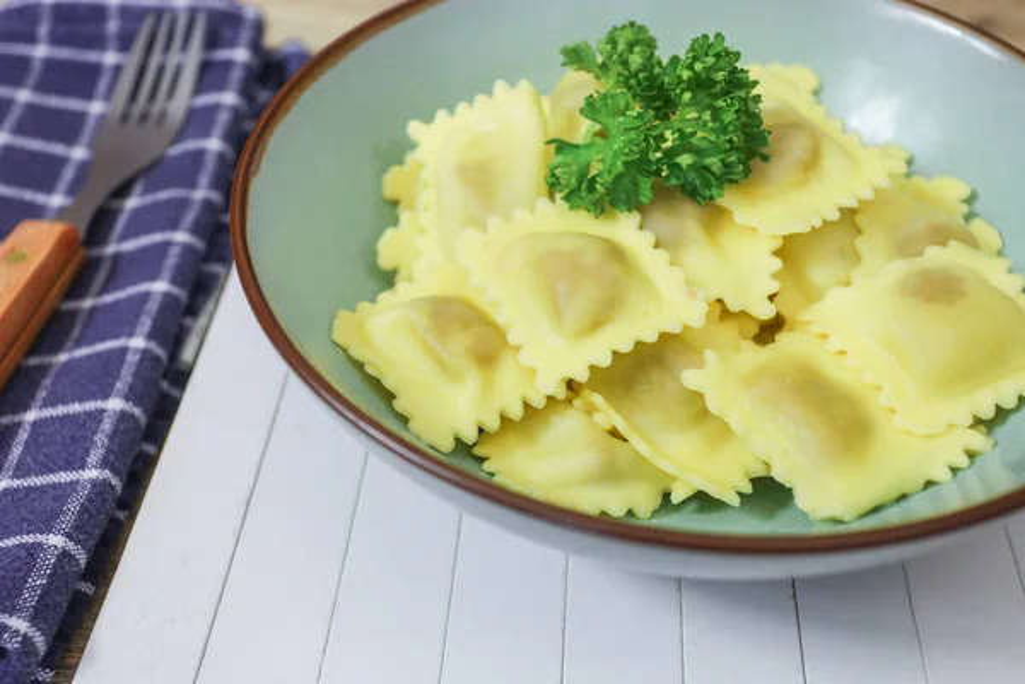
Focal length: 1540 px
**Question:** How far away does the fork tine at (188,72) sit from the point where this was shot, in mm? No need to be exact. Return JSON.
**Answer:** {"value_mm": 453}

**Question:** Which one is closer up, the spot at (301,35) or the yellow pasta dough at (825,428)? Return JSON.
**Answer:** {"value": "yellow pasta dough at (825,428)"}

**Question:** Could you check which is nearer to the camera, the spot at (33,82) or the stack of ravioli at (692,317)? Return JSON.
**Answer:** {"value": "stack of ravioli at (692,317)"}

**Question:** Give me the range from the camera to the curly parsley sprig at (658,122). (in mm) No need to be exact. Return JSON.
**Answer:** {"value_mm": 339}

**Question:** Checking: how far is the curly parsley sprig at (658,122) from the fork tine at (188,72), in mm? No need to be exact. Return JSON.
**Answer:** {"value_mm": 174}

